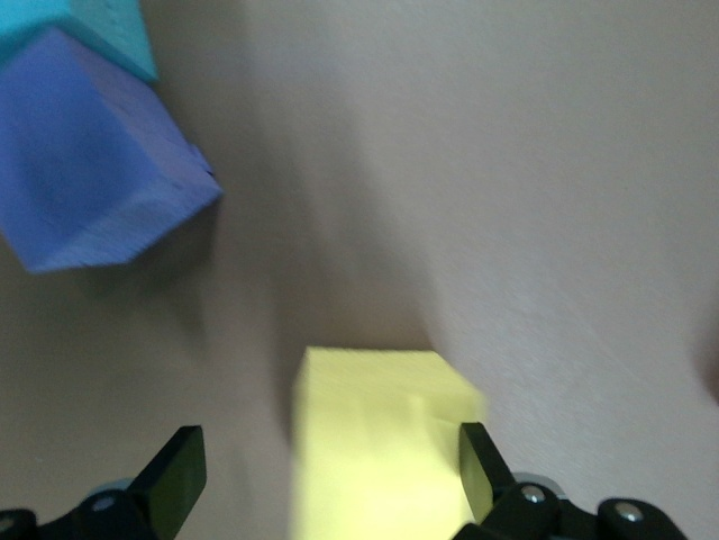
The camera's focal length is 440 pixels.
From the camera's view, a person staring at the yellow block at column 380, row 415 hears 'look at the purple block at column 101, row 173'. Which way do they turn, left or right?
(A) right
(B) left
B
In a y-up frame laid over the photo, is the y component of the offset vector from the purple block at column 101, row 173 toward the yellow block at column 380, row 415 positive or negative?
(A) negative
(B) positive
A
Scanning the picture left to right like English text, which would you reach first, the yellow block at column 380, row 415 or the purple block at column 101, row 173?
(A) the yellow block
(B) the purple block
B
